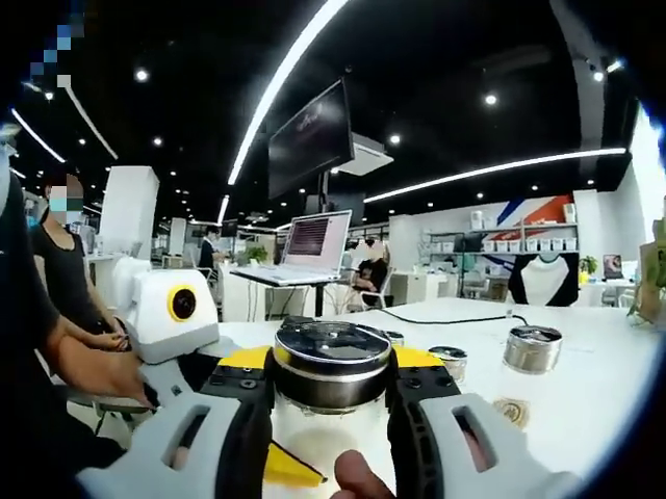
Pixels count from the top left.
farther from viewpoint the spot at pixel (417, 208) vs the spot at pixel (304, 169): the spot at pixel (417, 208)
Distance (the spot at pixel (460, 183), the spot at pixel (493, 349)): 16.4 feet
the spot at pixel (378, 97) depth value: 7.4 feet
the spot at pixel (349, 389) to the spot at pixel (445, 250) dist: 18.2 feet
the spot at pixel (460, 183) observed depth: 13.9 feet
